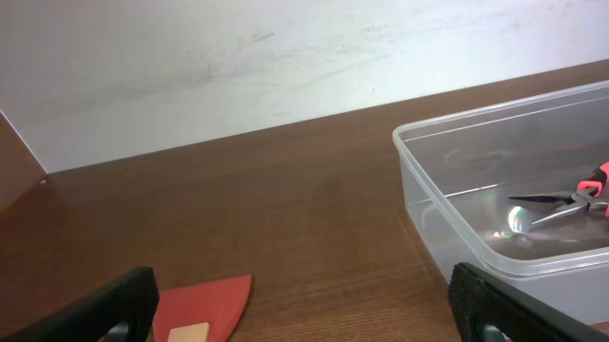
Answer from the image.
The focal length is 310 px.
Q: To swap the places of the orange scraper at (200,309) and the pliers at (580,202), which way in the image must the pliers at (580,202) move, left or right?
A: Left
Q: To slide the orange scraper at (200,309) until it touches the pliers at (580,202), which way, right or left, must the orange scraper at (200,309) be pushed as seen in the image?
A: Right
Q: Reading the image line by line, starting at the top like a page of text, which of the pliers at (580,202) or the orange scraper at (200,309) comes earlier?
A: The pliers
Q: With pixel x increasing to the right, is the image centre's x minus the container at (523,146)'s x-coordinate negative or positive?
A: Negative
